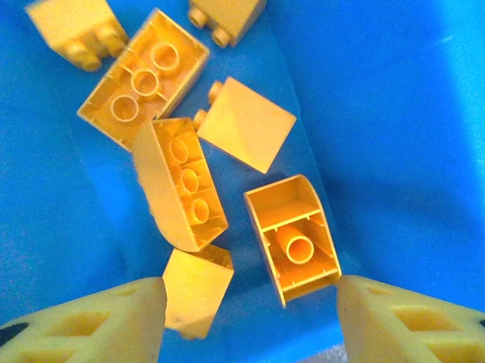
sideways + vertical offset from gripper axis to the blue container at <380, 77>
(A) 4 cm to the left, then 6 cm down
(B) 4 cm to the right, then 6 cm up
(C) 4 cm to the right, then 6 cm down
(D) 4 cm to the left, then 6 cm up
(B)

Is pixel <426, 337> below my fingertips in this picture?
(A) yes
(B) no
(A)

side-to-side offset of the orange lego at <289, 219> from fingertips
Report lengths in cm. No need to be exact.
2 cm to the right.

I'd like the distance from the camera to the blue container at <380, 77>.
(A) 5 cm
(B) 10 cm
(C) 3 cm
(B)

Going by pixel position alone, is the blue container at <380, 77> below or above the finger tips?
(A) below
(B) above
(B)

